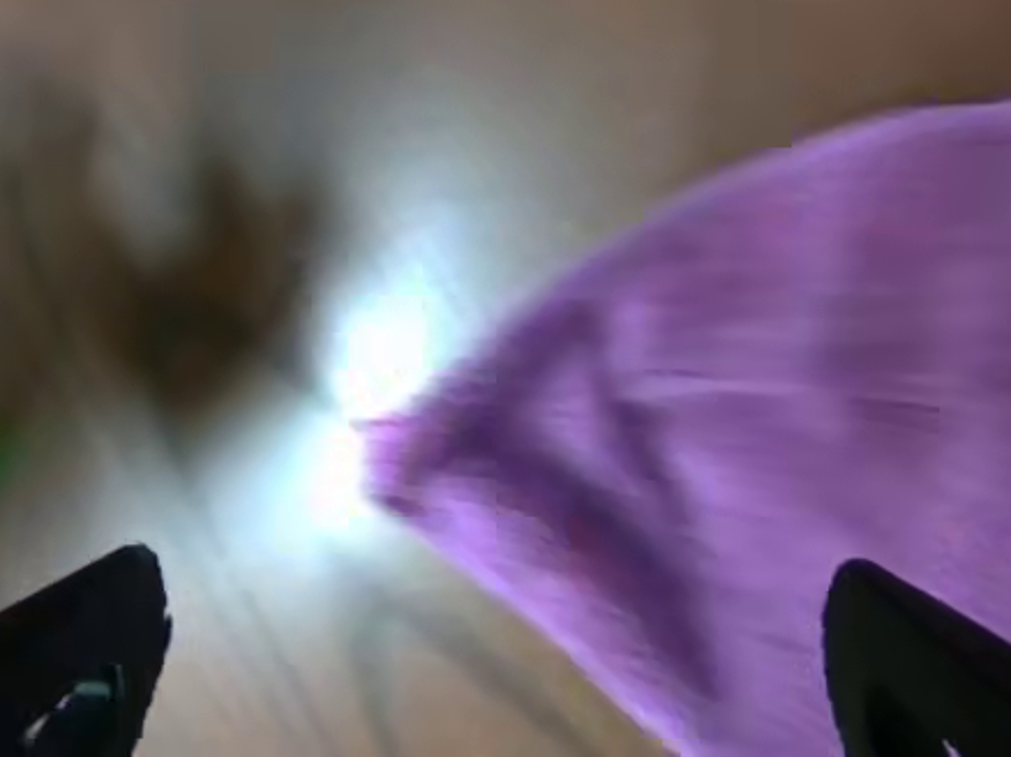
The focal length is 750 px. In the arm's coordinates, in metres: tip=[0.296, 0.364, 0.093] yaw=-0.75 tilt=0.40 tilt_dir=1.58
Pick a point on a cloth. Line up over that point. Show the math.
Cloth: pixel (882, 363)
Where the gripper would land: (600, 422)
Gap right in the picture ~ 0.063 m
Gap up in the picture ~ 0.019 m
Picture right, in the arm's axes = (cos(yaw), sin(yaw)) = (cos(-0.75), sin(-0.75)) = (0.732, -0.682)
Picture up, in the arm's axes = (-sin(yaw), cos(yaw)) = (0.682, 0.732)
Move = gap right * picture right + gap up * picture up = 0.063 * (0.732, -0.682) + 0.019 * (0.682, 0.732) = (0.059, -0.029) m
New position = tip + move = (0.296, 0.364) + (0.059, -0.029) = (0.355, 0.335) m
Length of the move = sqrt(0.059**2 + (-0.029)**2) = 0.066 m
Lined up before moving (within 0.02 m)? 0.066 >= 0.02, so no
